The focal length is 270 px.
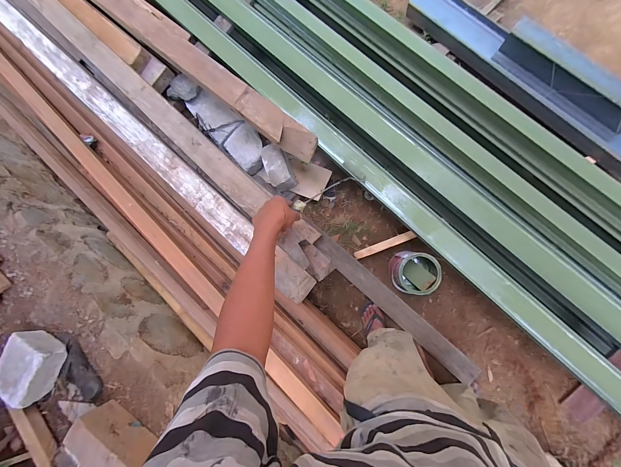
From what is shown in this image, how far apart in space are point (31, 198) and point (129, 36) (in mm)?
940

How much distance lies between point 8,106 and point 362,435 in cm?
249.2

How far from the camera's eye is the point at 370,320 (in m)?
1.236

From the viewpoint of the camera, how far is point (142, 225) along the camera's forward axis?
1199 mm

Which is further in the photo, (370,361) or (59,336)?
(59,336)

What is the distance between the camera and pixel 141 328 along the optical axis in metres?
1.066

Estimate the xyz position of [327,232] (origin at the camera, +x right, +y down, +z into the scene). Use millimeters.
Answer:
(88, -7, 1340)

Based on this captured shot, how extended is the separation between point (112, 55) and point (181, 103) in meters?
0.330

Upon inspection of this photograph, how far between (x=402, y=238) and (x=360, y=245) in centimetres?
20.4

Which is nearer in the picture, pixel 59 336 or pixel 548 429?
pixel 59 336

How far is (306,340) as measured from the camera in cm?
114.0

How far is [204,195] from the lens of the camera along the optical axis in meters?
1.030

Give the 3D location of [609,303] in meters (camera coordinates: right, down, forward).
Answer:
(1.010, 0.235, 0.904)

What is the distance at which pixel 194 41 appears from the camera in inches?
52.36

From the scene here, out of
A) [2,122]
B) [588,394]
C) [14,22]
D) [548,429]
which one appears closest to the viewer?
[588,394]

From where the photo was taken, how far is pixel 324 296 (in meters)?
1.311

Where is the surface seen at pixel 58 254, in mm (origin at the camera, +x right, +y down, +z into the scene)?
(-1016, 86, 1079)

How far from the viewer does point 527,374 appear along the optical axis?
1.143 m

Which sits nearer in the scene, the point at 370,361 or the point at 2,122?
the point at 370,361

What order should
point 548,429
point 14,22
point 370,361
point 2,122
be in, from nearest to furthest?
1. point 370,361
2. point 548,429
3. point 14,22
4. point 2,122

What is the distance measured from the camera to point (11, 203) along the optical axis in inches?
44.68

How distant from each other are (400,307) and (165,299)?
1064 millimetres

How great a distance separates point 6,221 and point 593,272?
2.221 m
